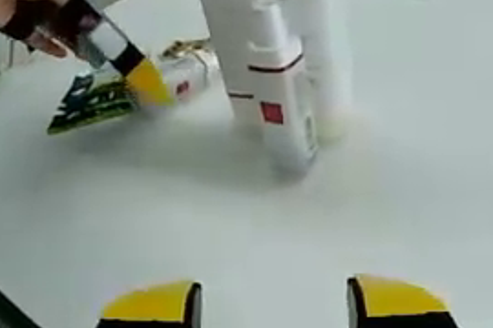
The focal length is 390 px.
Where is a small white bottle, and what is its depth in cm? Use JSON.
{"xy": [272, 53], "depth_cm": 21.7}
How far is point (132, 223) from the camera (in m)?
0.251
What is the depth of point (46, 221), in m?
0.263
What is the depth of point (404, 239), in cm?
20.3
